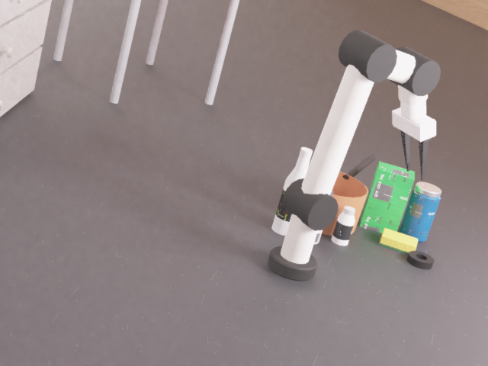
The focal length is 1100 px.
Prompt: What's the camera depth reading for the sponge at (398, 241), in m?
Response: Roughly 2.92 meters.

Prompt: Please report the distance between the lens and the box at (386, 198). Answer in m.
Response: It's about 2.98 meters away.

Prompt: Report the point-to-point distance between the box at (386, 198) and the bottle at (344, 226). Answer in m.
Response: Approximately 0.20 meters.

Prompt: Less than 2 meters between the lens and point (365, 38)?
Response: no

